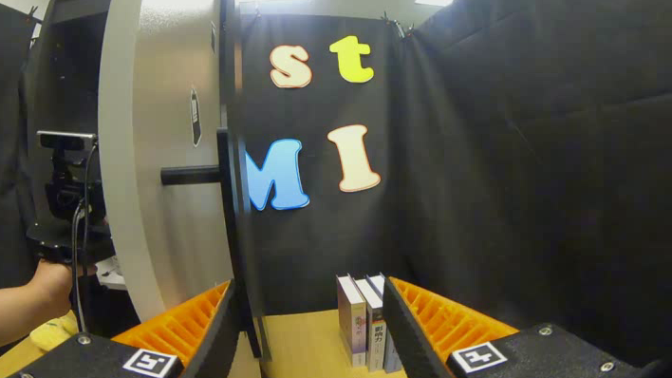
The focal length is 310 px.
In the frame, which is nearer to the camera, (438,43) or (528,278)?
(528,278)

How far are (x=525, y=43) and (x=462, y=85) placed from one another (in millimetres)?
330

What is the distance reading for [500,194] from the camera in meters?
0.928

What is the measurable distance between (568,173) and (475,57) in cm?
64.1

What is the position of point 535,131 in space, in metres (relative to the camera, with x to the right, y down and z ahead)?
(0.675, -0.187, 0.843)

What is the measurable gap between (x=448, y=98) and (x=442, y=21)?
476mm

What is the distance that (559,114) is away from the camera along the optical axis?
76.6 cm

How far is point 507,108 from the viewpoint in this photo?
0.928m

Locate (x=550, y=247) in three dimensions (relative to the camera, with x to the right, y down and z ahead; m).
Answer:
(0.672, 0.234, 0.768)

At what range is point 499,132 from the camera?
946mm

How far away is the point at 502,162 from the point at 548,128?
212 mm

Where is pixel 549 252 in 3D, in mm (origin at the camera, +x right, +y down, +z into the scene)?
(671, 251, 769)

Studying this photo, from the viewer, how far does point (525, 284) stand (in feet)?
2.673

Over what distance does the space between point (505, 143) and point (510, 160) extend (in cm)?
6.7

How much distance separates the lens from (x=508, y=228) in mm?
892

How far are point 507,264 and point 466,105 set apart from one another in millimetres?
665

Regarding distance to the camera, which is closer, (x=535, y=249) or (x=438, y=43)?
(x=535, y=249)

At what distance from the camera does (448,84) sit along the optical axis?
1.084 meters

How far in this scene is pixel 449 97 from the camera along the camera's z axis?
107.6 cm

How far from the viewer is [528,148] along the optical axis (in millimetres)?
863
